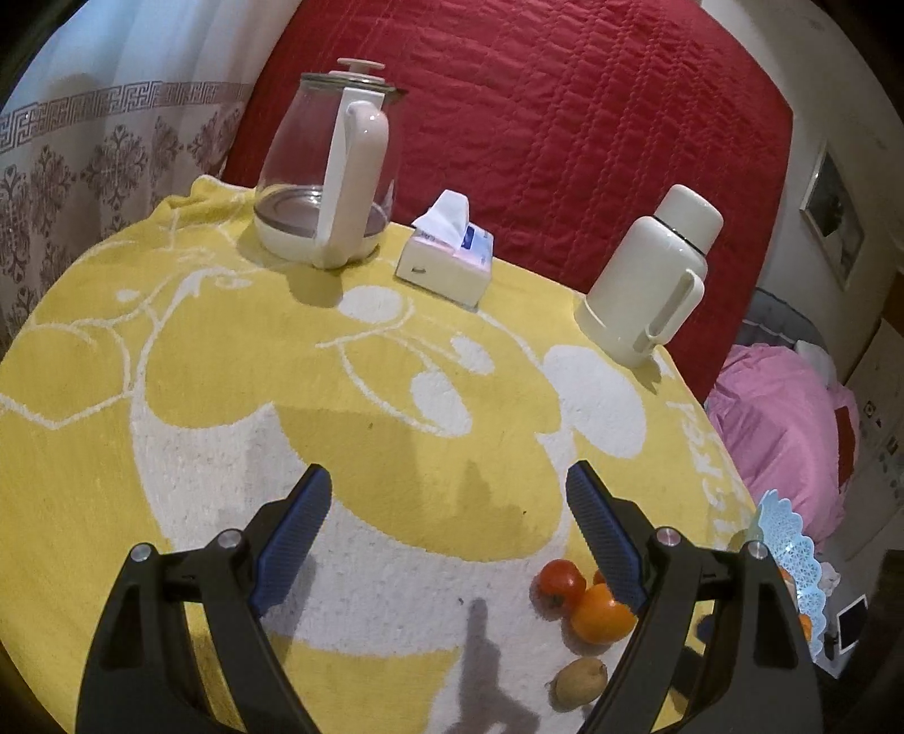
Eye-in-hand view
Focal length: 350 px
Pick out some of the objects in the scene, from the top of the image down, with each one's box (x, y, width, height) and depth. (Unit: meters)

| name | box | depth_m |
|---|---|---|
| glass kettle | [254, 58, 152, 211] | 0.246 |
| white thermos | [575, 185, 148, 183] | 0.361 |
| tissue pack | [395, 222, 98, 86] | 0.343 |
| red tomato | [537, 559, 49, 51] | 0.152 |
| orange fruit | [570, 583, 67, 61] | 0.134 |

